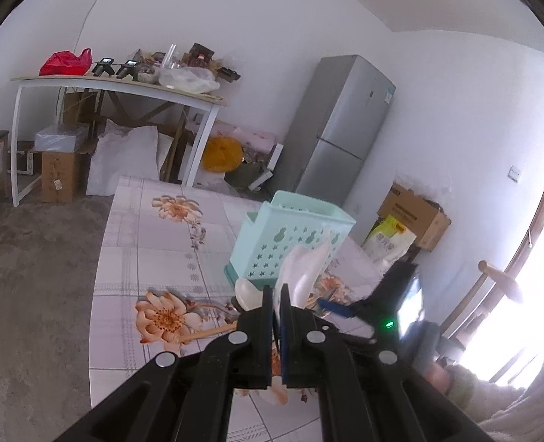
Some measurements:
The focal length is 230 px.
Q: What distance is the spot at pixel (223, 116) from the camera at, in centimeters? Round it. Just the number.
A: 209
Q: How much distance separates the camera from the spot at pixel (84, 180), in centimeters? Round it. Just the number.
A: 112
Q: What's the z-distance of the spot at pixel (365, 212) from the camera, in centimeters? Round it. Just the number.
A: 214
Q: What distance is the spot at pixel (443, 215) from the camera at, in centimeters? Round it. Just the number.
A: 127
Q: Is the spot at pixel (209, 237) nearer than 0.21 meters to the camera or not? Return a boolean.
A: False
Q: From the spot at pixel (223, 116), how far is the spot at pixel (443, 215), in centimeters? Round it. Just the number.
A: 211
